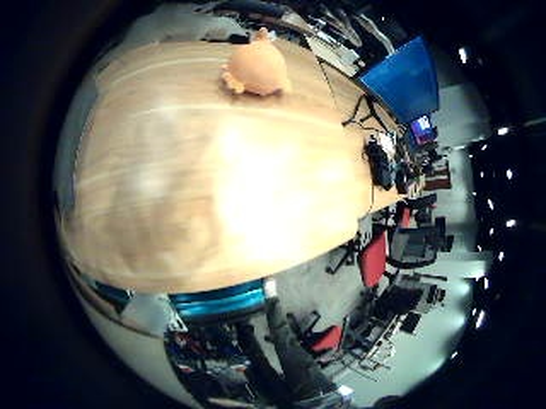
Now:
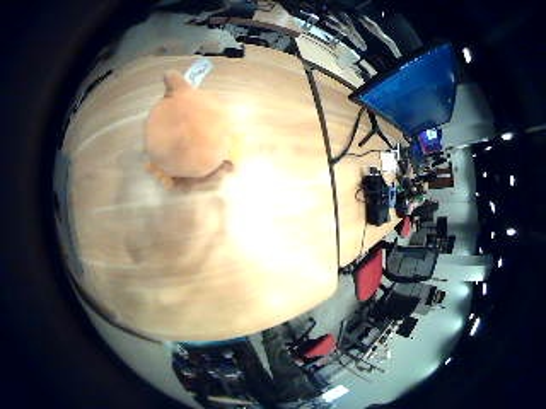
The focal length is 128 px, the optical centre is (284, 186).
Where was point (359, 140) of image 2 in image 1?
[360, 117]
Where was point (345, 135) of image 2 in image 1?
[349, 110]
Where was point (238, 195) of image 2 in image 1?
[282, 116]
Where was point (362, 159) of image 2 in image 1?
[364, 131]
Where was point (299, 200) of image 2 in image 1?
[323, 133]
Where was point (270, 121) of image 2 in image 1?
[300, 83]
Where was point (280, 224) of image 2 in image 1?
[312, 145]
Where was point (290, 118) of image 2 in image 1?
[313, 84]
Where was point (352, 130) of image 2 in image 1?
[354, 109]
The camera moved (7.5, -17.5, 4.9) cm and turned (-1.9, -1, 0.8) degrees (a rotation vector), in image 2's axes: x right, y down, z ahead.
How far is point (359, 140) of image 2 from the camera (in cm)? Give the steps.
In image 1: (360, 117)
Lens distortion: too large to triangulate
Depth by eye ≈ 45.5 cm
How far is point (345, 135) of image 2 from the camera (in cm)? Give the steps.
In image 1: (349, 110)
Lens distortion: too large to triangulate
Depth by eye ≈ 41.3 cm
